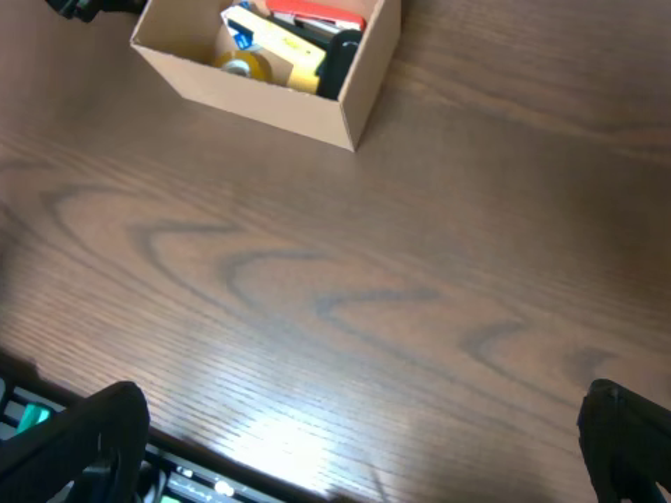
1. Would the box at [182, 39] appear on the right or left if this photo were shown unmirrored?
left
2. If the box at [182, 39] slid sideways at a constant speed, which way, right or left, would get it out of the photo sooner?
left
